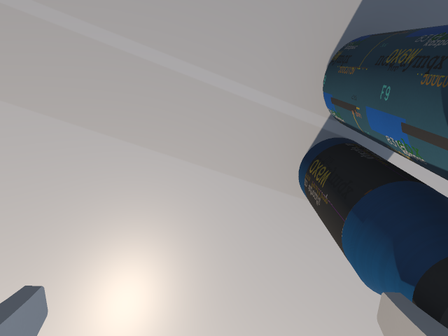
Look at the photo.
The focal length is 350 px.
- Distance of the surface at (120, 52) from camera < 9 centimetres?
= nope
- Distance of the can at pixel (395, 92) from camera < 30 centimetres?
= yep
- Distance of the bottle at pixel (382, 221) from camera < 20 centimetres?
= yep
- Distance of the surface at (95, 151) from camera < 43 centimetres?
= yep
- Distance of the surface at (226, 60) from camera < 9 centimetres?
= nope
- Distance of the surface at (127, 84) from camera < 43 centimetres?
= yep
